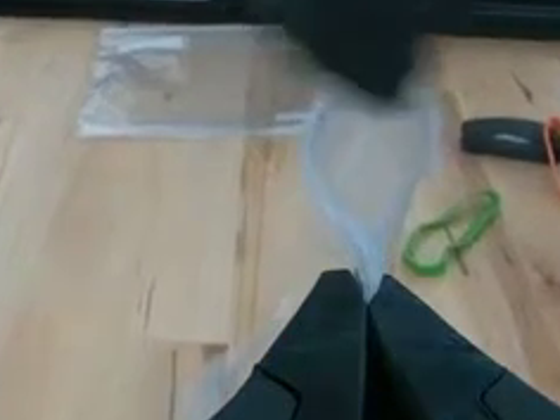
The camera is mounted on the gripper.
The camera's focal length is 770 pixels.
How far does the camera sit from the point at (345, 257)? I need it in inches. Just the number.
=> 14.2
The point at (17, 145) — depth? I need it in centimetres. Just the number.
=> 42.4
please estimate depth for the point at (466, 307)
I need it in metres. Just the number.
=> 0.335
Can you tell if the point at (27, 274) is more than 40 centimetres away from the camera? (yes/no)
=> No.
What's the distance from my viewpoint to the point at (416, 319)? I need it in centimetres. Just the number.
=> 8.8
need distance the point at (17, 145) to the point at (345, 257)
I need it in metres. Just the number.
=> 0.194
